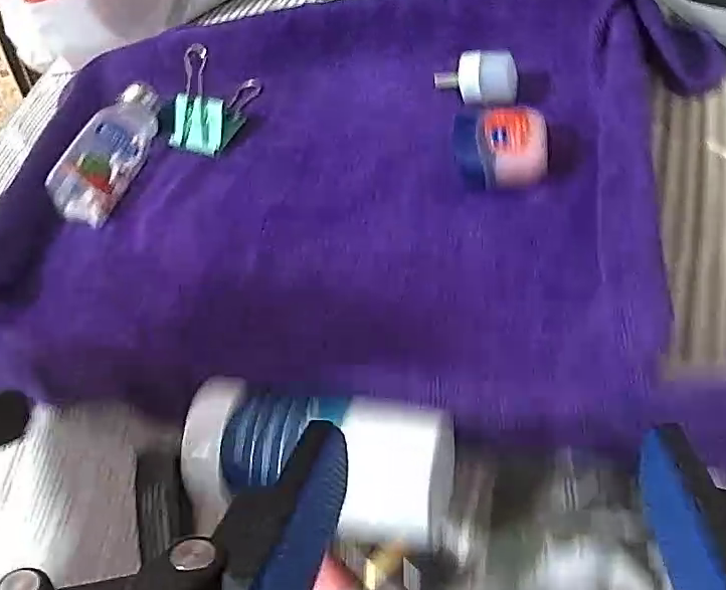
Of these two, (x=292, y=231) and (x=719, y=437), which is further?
(x=292, y=231)

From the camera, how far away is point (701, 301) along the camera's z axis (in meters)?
0.188

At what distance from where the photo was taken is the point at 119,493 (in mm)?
228

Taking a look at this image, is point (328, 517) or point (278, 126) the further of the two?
point (278, 126)

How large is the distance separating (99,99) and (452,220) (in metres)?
0.261

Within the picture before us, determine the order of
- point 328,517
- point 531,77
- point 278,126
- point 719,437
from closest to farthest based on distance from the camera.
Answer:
point 328,517
point 719,437
point 531,77
point 278,126

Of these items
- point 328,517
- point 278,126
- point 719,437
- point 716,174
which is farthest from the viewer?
point 278,126

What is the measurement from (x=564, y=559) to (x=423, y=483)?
53 mm

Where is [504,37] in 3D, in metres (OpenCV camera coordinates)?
(0.063, -0.122, 0.269)

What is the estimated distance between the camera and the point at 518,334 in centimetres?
20.0

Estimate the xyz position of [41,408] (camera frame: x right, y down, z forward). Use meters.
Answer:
(-0.158, 0.054, 0.267)

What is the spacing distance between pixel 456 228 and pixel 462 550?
11.8cm

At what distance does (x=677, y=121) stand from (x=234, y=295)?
201 mm

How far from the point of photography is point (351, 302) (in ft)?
0.757

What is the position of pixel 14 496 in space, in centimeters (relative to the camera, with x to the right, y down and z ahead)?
(-16.8, 9.2, 24.7)

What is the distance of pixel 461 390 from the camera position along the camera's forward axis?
161 millimetres

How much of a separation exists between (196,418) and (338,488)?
0.245ft

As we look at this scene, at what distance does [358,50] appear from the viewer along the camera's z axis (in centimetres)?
30.4

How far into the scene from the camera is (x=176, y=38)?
1.113ft

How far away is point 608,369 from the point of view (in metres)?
0.147

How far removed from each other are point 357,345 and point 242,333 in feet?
0.166

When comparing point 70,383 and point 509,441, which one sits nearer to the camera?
point 509,441

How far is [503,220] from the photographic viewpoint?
22.7cm
